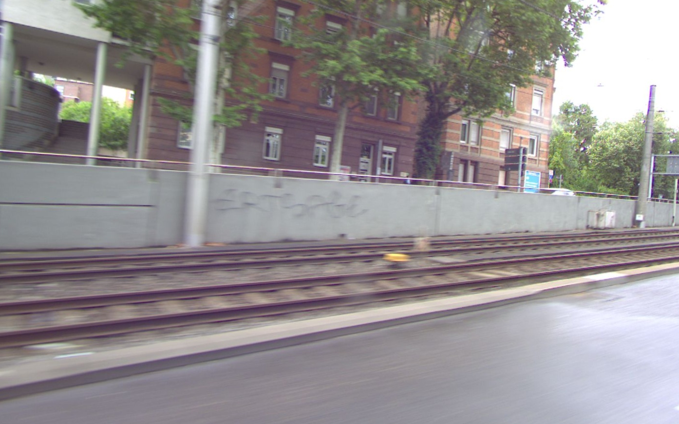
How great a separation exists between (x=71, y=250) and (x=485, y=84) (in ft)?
73.7

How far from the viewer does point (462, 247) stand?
13187mm

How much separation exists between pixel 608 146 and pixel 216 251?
6364 centimetres

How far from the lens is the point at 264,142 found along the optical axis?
3623cm

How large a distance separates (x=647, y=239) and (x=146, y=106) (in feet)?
82.7

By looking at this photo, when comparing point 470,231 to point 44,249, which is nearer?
point 44,249

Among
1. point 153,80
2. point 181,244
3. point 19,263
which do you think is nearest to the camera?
point 19,263

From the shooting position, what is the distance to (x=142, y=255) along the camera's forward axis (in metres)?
9.78

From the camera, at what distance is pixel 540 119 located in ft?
135

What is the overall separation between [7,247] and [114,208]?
225 centimetres

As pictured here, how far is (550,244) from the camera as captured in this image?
14.4 metres

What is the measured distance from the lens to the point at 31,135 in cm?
2605

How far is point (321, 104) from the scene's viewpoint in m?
30.9

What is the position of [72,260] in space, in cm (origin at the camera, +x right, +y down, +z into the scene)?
(-512, 88, 903)

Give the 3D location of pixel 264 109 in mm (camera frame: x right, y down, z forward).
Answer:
(-4649, -6037, 29005)

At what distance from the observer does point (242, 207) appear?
13.0 m

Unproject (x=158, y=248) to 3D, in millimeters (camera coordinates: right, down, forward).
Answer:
(-4080, 799, 10659)

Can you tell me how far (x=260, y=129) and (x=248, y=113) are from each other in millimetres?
1181

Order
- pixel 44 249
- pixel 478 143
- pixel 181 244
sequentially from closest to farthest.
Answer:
pixel 44 249 < pixel 181 244 < pixel 478 143

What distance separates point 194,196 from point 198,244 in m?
1.18

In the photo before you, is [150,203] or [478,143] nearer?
[150,203]

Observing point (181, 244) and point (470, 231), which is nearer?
point (181, 244)

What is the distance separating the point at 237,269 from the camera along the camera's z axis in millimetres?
8749
